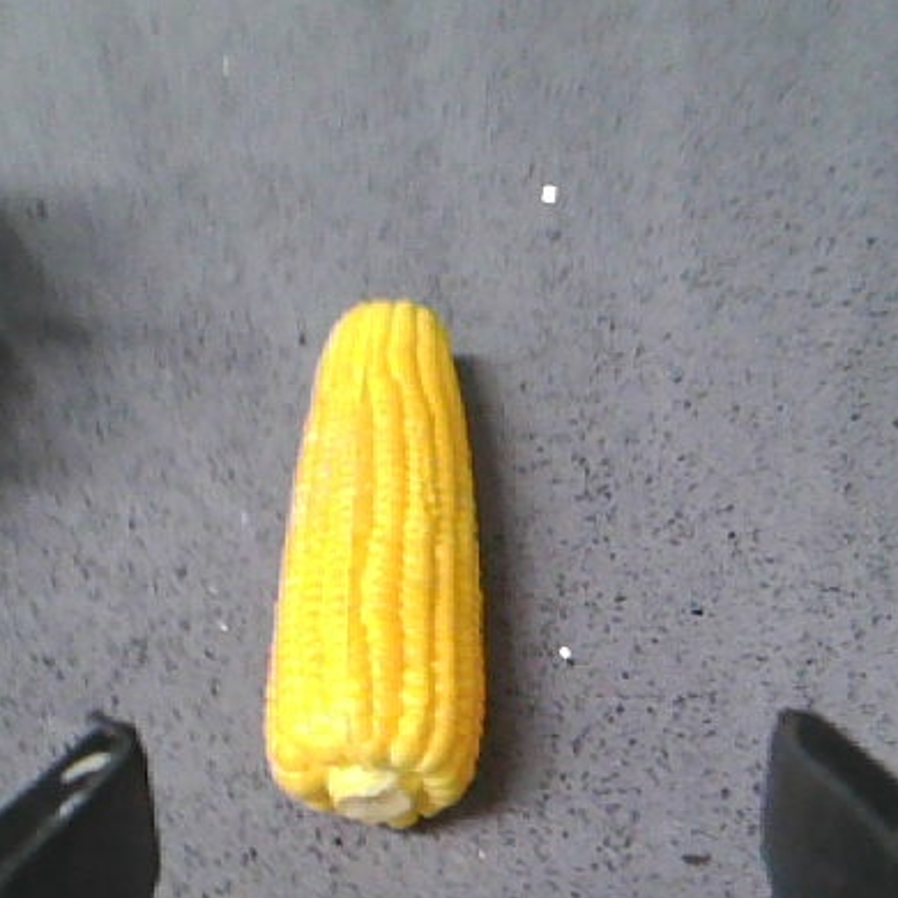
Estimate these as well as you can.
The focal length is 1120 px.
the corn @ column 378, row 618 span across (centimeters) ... 4.8
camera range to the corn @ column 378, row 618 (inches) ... 10.2
